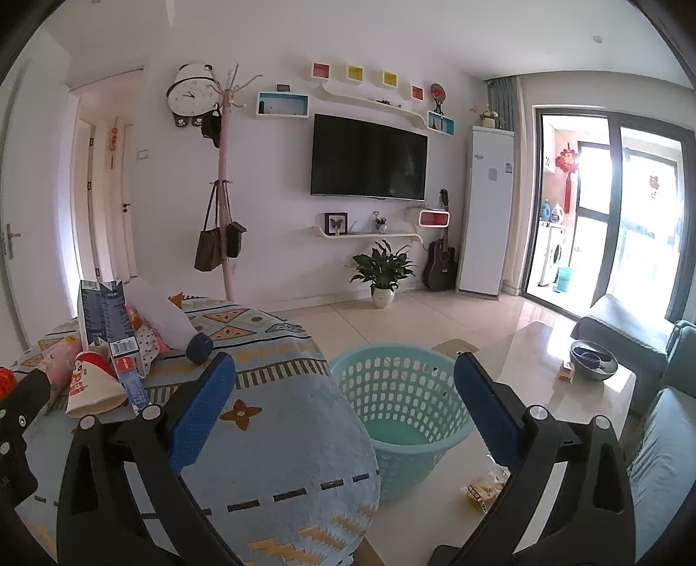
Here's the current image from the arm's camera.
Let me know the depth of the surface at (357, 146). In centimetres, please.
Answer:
Somewhere near 189.4 centimetres.
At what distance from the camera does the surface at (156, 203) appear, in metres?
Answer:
About 1.435 metres from the camera.
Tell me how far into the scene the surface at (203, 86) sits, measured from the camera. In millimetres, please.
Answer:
It's roughly 1266 millimetres from the lens.
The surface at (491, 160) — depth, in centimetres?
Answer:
Around 211.3 centimetres.
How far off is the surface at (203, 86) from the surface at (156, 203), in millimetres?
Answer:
Somewhere around 882 millimetres.
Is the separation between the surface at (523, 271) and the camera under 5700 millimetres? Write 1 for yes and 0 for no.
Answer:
1
